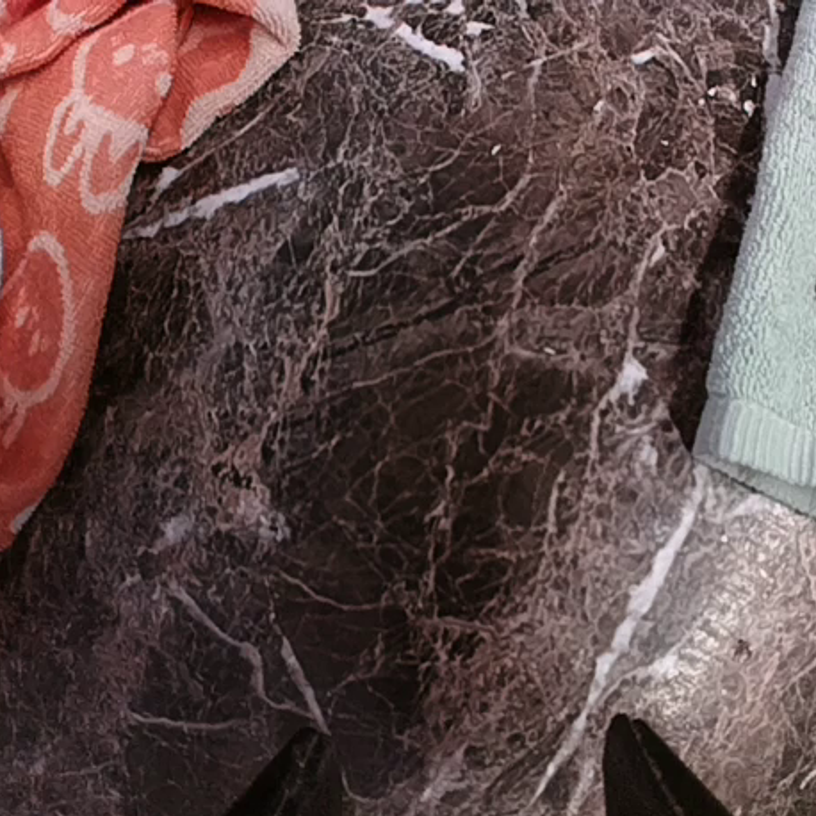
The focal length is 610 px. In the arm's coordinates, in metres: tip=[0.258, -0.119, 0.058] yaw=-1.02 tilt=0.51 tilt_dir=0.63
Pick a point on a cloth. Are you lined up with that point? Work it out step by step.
Cloth: pixel (95, 84)
Where the gripper would land: (480, 671)
Error right in the picture: about -0.095 m
Error up in the picture: about 0.147 m
Picture right, in the arm's axes = (cos(yaw), sin(yaw)) = (cos(-1.02), sin(-1.02)) = (0.523, -0.852)
Picture up, in the arm's axes = (-sin(yaw), cos(yaw)) = (0.852, 0.523)
Move = error right * picture right + error up * picture up = -0.095 * (0.523, -0.852) + 0.147 * (0.852, 0.523) = (0.076, 0.158) m
Goal = tip + move = (0.258, -0.119) + (0.076, 0.158) = (0.334, 0.039) m
Length of the move = sqrt(0.076^2 + 0.158^2) = 0.175 m
Lined up (within 0.02 m)? 0.175 >= 0.02, so no
